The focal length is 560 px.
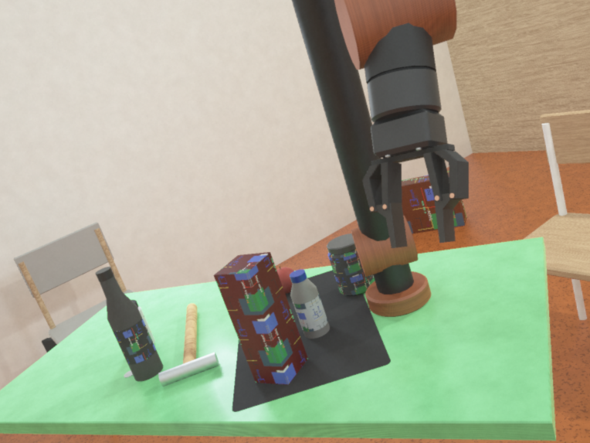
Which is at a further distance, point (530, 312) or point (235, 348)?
point (235, 348)

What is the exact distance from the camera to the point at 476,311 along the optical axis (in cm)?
95.4

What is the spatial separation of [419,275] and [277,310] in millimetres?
306

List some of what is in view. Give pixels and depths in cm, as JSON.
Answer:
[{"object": "box", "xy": [262, 318], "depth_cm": 89.0}, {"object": "bottle", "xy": [129, 329], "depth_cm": 106.6}, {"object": "jar", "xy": [347, 266], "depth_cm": 112.5}]

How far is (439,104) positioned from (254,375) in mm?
596

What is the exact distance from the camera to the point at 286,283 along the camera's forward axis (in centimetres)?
124.2

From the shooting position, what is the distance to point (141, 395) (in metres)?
1.047

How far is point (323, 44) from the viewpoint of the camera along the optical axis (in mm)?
849

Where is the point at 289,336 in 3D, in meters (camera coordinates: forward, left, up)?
(0.940, 0.010, -0.193)

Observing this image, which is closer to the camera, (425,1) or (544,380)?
(425,1)

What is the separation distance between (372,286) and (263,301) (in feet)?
0.916

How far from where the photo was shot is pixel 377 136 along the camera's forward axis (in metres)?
0.556

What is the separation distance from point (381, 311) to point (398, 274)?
0.075 m

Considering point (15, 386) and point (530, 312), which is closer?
point (530, 312)

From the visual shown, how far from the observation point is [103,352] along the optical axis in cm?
129.1

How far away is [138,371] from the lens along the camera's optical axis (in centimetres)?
109.1

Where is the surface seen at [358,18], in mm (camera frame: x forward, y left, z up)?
(524, -60, 190)

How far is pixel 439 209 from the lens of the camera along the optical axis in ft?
1.727
